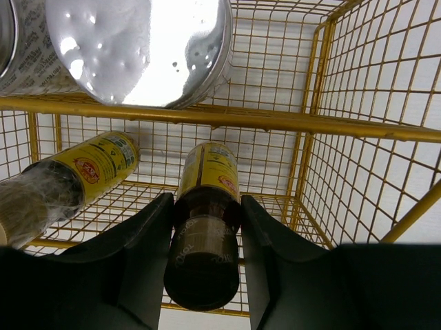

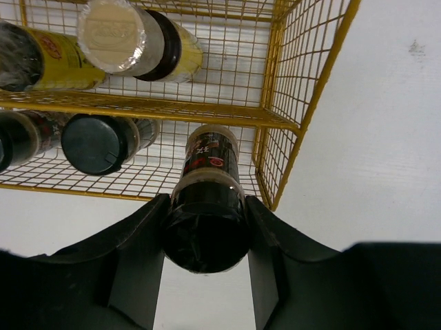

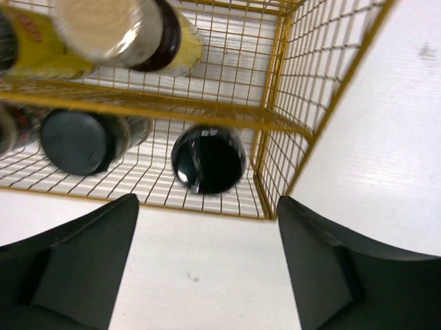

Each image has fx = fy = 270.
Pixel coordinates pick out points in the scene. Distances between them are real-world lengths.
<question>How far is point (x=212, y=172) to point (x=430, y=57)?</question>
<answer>263mm</answer>
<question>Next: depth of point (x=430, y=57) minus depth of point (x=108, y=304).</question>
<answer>148mm</answer>
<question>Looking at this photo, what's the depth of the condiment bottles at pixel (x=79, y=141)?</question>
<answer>143mm</answer>
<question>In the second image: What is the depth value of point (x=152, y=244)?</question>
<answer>109mm</answer>
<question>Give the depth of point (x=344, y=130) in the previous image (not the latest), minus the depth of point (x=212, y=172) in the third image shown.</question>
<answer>155mm</answer>
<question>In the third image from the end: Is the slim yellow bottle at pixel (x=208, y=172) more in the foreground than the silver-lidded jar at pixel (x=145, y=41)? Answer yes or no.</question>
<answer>no</answer>
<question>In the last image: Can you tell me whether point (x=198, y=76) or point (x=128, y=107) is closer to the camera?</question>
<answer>point (x=128, y=107)</answer>
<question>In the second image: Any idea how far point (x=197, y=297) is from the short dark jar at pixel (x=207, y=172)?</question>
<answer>315mm</answer>
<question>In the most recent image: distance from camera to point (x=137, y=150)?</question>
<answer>292mm</answer>
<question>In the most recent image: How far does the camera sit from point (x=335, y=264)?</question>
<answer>79mm</answer>
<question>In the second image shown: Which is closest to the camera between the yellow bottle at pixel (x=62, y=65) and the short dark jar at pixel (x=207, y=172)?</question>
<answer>the short dark jar</answer>
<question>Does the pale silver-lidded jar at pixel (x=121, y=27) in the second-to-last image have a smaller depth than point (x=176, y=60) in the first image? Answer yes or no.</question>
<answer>no</answer>
